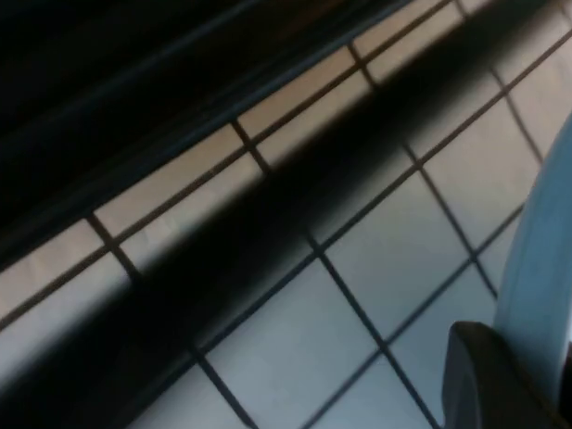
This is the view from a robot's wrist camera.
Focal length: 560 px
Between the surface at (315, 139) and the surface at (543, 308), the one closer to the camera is the surface at (543, 308).
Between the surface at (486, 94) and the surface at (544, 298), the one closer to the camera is the surface at (544, 298).
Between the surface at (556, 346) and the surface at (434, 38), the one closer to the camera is the surface at (556, 346).
